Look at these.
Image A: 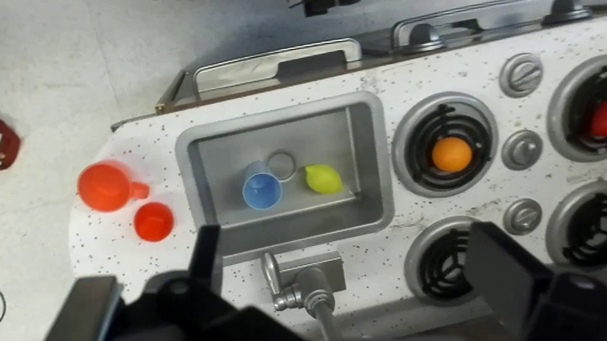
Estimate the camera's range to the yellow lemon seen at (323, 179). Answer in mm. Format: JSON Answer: {"result_mm": 597}
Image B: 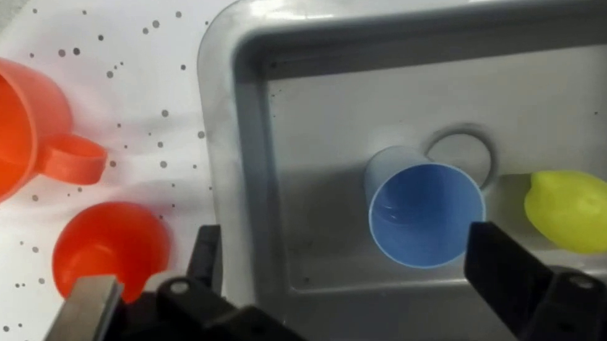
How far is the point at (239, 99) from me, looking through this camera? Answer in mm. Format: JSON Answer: {"result_mm": 198}
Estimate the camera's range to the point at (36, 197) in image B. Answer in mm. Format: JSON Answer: {"result_mm": 204}
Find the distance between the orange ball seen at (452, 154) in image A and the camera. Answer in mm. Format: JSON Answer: {"result_mm": 531}
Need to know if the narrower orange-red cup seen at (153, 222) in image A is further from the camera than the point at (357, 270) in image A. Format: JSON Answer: {"result": false}
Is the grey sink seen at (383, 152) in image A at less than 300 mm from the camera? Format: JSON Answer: {"result": false}
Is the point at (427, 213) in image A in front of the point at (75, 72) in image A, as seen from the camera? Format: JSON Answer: {"result": true}
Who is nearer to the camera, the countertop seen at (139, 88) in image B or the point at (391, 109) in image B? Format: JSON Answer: {"result": "countertop seen at (139, 88) in image B"}
